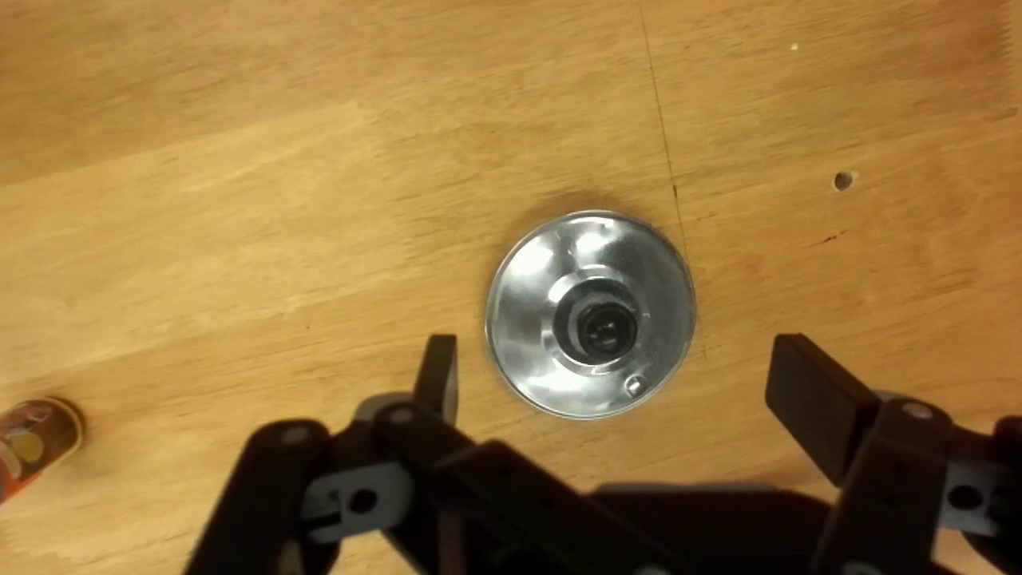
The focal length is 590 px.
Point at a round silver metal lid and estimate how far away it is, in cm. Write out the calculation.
Location: (591, 304)
Edge pixels: (551, 413), (629, 217)
Apparent size = sqrt((629 - 551)**2 + (413 - 217)**2) = 211 px
True size ~ 9.0 cm
Depth = focal length * true size / apparent size = 590 * 9.0 / 211 = 25.2 cm
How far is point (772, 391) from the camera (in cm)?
16.1
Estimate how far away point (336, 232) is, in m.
0.243
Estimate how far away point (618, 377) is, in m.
0.253
